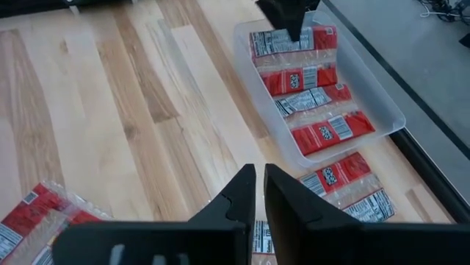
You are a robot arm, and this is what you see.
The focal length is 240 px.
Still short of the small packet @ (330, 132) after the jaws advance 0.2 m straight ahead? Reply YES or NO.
YES.
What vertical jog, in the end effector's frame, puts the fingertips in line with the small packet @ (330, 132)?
0.070 m down.
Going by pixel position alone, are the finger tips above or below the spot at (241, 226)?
Above.
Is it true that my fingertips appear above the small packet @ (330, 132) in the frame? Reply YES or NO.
NO.
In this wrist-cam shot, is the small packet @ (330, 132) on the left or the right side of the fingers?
right
